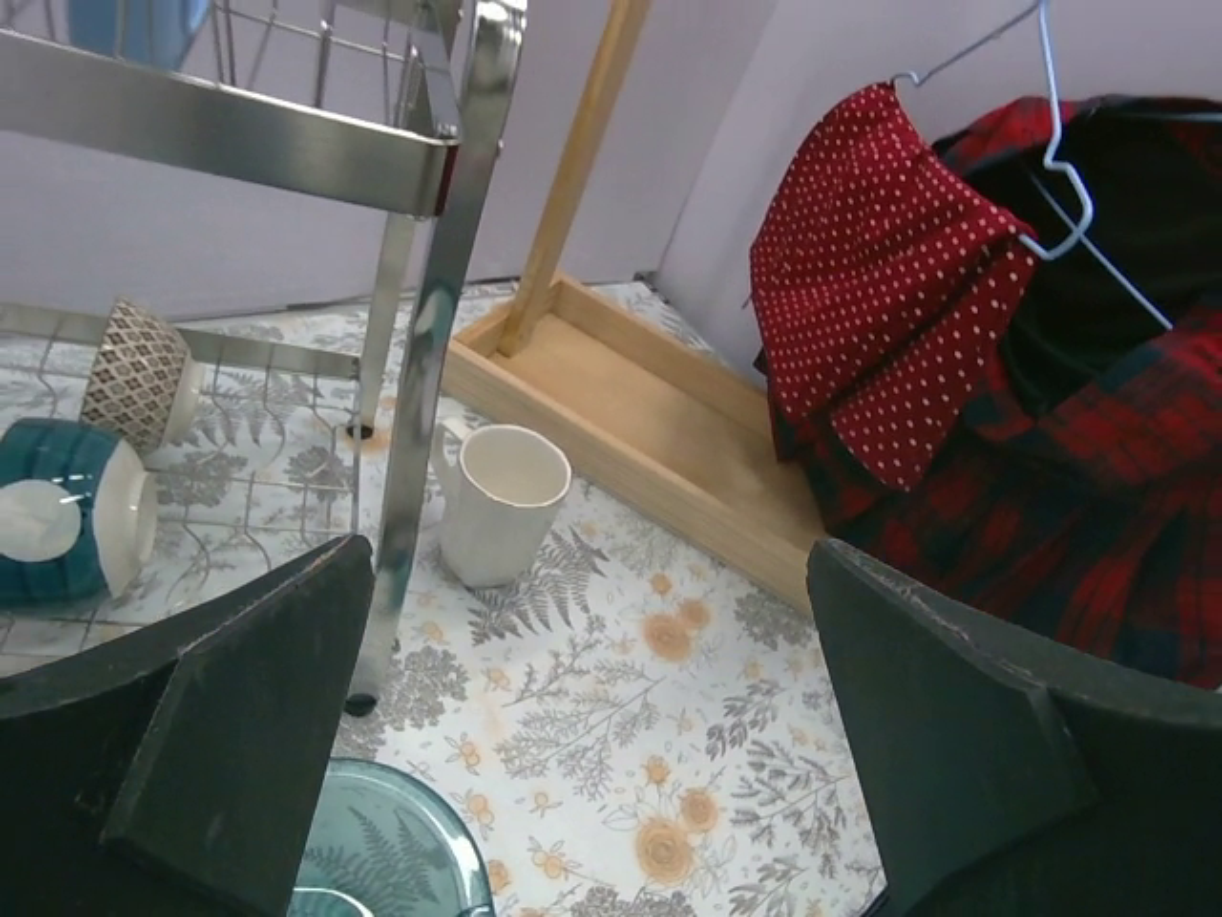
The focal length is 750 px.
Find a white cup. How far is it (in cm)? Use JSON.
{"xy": [503, 520], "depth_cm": 52.2}
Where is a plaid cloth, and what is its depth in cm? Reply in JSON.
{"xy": [1066, 520], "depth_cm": 55.7}
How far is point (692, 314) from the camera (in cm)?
108.1
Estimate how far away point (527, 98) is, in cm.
80.5
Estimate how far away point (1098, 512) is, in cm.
54.1
